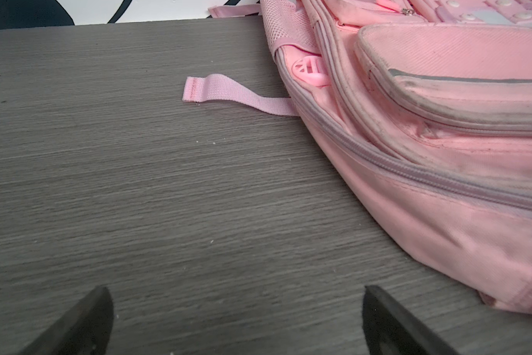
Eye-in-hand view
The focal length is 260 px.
Question: Compared with panning right, does panning the camera left carry less or more chance of the big pink fabric backpack located at <437, 67> blocking the middle of the view? Answer in JSON.
Answer: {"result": "less"}

Question: If the camera pans right, will the big pink fabric backpack located at <437, 67> drift toward the middle of the frame? Answer in JSON.
Answer: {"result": "yes"}

